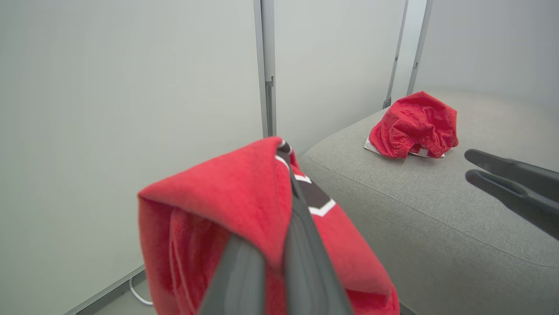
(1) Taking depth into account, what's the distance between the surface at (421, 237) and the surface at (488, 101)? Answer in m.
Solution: 0.827m
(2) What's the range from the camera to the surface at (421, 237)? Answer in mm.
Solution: 370mm
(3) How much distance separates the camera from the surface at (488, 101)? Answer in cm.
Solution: 82.4cm
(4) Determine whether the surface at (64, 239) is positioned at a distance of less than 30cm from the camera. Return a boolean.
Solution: false
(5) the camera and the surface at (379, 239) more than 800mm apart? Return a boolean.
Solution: false
